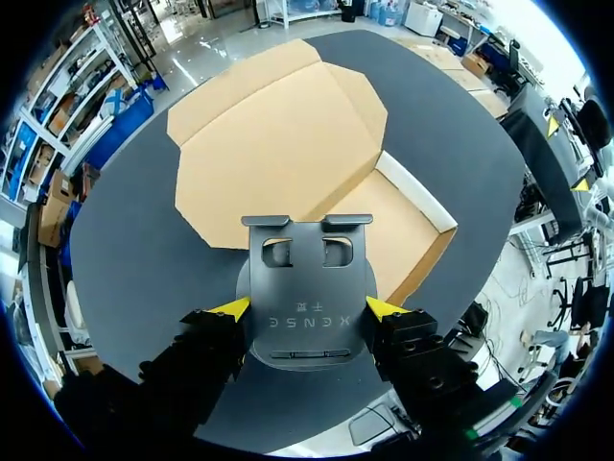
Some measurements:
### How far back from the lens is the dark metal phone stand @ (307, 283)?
The dark metal phone stand @ (307, 283) has a depth from the camera of 94 mm.

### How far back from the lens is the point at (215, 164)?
The point at (215, 164) has a depth from the camera of 167 mm.

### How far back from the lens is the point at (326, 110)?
The point at (326, 110) has a depth from the camera of 198 mm.

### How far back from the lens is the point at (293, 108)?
The point at (293, 108) has a depth from the camera of 184 mm.

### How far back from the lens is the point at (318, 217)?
The point at (318, 217) has a depth from the camera of 245 mm.

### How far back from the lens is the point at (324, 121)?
The point at (324, 121) has a depth from the camera of 200 mm.

